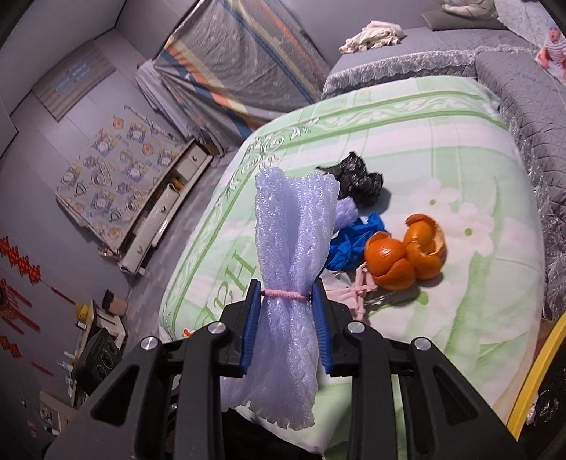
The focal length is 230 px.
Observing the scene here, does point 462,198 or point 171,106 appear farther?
point 171,106

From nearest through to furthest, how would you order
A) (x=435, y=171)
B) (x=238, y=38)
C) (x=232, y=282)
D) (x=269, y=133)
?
(x=435, y=171) < (x=232, y=282) < (x=269, y=133) < (x=238, y=38)

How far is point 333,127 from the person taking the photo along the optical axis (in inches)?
19.32

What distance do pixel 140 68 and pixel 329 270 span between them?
132.79 inches

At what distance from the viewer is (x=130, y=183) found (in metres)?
2.297

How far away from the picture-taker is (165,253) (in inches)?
87.49

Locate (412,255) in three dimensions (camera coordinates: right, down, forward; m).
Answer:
(0.130, 0.026, 0.199)

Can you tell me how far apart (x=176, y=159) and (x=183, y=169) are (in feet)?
0.554

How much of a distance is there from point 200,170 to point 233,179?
2.521m

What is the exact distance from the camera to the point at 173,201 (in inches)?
102.75

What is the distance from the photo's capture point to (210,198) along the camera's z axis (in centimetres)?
228.7

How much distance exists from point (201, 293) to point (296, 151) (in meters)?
0.390

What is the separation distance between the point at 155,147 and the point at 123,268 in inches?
63.43

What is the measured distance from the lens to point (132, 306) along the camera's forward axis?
6.878 ft

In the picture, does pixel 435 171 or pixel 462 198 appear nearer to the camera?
pixel 462 198

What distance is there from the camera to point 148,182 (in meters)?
2.468

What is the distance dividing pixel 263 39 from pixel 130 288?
120.71 inches

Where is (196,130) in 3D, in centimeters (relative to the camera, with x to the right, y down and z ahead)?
(-116.5, -132.9, 264.7)

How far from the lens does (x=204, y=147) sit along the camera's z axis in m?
2.903

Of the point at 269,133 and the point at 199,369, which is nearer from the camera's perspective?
the point at 199,369

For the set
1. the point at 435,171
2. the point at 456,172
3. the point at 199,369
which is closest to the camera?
the point at 199,369

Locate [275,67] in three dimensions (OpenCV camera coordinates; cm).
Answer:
(-6.7, -138.9, 156.5)

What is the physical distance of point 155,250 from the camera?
245.7 cm
